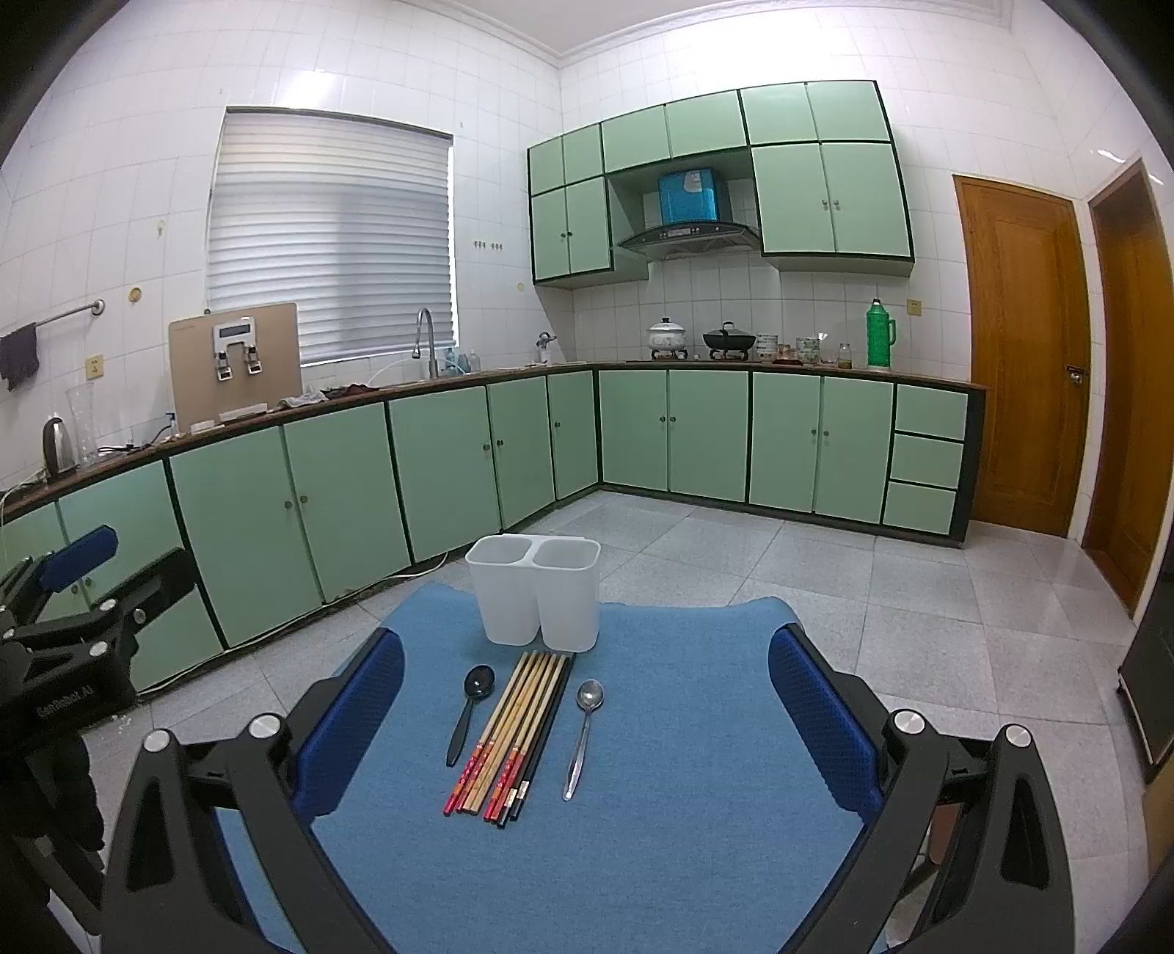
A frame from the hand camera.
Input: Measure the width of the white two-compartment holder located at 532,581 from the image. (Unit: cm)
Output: About 14.5 centimetres.
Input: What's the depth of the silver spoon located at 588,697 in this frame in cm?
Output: About 43.7 centimetres.
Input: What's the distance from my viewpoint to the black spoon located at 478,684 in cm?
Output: About 45.3 centimetres.
